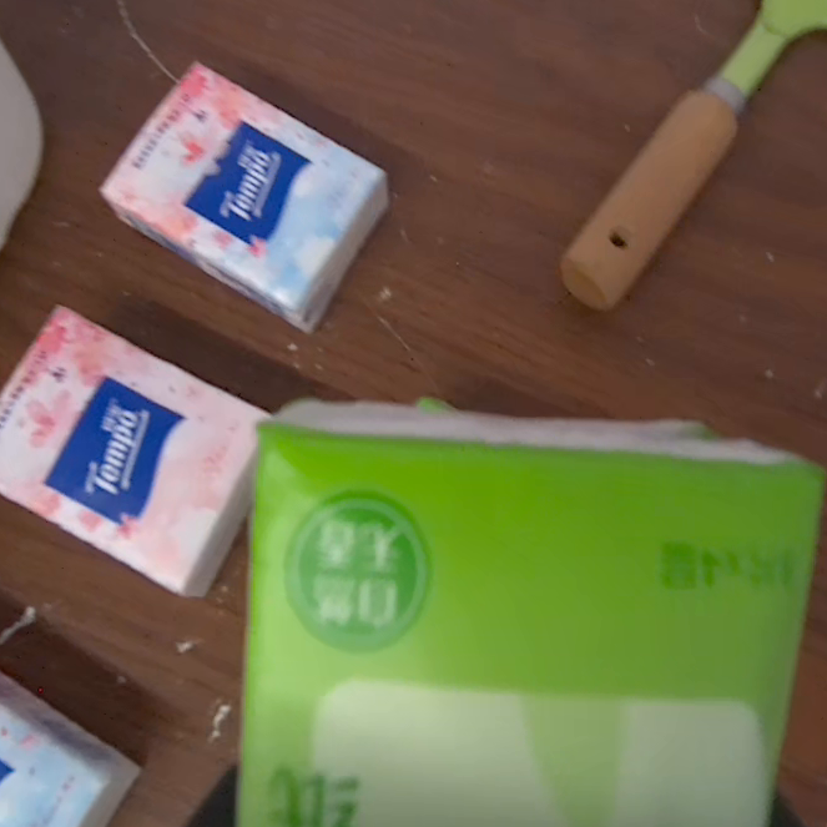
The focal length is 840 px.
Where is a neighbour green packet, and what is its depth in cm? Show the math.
Pixel: (528, 594)
Endpoints: (242, 736), (777, 766)
Span in the image = sqrt((777 - 242)**2 + (766 - 736)**2) = 536 px
Physical span ~ 4.5 cm
Distance from the camera = focal length * physical span / span in the image = 840 * 4.5 / 536 = 7.1 cm
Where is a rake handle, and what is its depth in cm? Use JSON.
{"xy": [610, 251], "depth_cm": 27.6}
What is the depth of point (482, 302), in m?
0.292
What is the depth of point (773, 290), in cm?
29.6
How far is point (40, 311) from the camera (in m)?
0.285
